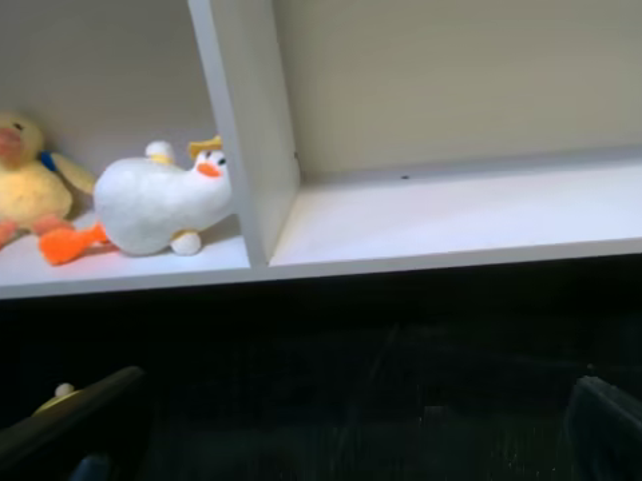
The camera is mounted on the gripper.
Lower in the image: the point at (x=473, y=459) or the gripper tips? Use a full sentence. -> The point at (x=473, y=459) is lower in the image.
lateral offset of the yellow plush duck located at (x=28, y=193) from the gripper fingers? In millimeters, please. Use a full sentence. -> With respect to the gripper tips, the lateral displacement of the yellow plush duck located at (x=28, y=193) is 311mm to the left.
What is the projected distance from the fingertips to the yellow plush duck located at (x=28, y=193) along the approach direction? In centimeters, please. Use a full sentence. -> The remaining forward travel before the fingers are even with the yellow plush duck located at (x=28, y=193) is 29.6cm.
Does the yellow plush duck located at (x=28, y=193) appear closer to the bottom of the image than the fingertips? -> No.
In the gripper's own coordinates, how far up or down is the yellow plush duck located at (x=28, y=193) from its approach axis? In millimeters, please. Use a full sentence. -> The up/down move of the end effector in its own frame that lines it up with the yellow plush duck located at (x=28, y=193) is 74mm down.
